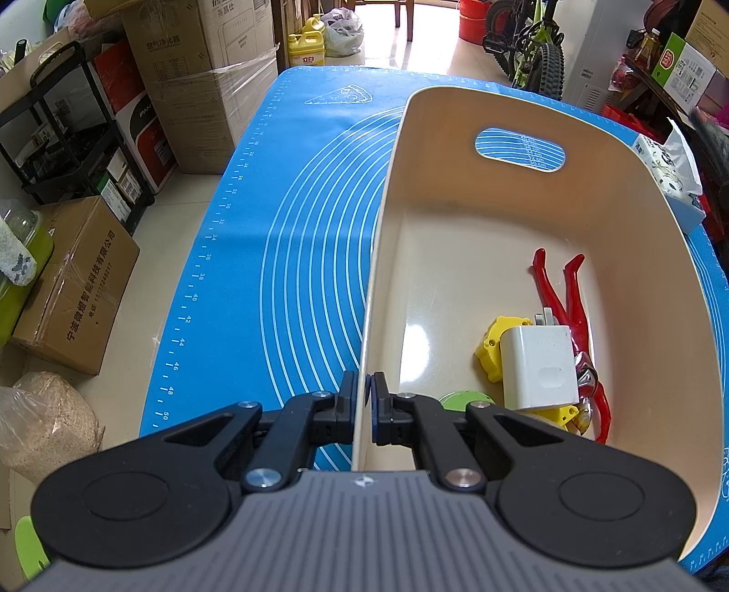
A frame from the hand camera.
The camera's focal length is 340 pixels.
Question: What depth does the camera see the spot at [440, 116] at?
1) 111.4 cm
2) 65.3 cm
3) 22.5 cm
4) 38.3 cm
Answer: 3

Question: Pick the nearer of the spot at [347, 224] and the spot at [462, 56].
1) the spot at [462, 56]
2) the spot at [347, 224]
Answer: 2

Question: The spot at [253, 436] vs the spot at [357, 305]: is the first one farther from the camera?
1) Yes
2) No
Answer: 2

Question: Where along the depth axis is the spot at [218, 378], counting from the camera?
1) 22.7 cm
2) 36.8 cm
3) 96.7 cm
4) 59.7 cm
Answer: 1

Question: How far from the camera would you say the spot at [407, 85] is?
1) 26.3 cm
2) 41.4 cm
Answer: 2

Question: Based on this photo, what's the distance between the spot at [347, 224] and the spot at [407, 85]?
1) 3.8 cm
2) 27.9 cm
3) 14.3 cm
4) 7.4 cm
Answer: 2

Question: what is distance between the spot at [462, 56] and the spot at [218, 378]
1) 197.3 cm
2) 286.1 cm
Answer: 1

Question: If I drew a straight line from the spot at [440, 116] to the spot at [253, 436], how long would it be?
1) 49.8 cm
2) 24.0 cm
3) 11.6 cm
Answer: 2

